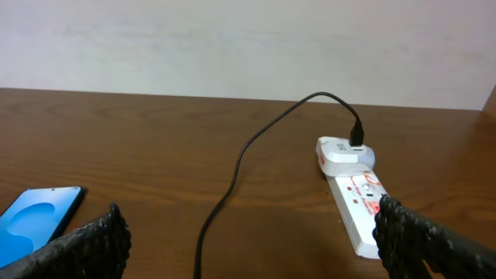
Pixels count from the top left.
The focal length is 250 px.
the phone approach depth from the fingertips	146mm
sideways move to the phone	left by 241mm
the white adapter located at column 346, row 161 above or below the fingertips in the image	above
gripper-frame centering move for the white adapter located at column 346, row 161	right by 130mm, then down by 91mm
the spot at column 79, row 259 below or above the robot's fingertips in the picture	below
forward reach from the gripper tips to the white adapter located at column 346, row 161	213mm
